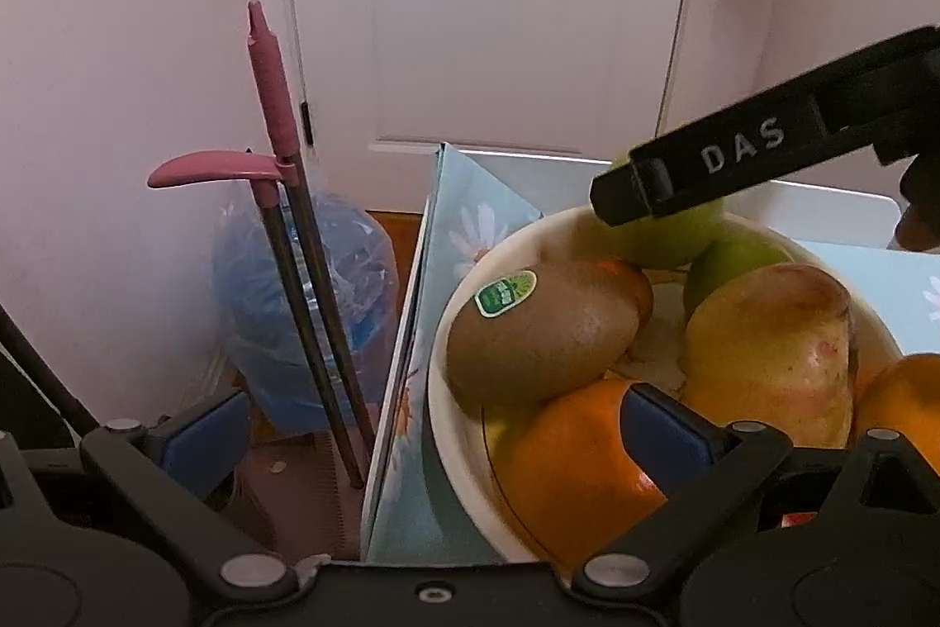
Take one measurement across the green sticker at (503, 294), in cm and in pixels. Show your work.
Physical span ≈ 2.1 cm
Endpoints: (477, 308), (536, 278)
Span in the image = √((536 − 477)² + (308 − 278)²) = 66 px
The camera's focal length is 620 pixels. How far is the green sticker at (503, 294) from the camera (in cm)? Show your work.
Distance = focal length × physical span / span in the image = 620 × 2.1 / 66 = 19.7 cm
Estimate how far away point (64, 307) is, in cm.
64.7
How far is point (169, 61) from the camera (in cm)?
84.0
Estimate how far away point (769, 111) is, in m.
0.119
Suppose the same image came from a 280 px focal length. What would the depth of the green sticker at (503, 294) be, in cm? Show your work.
Distance = focal length × physical span / span in the image = 280 × 2.1 / 66 = 8.9 cm
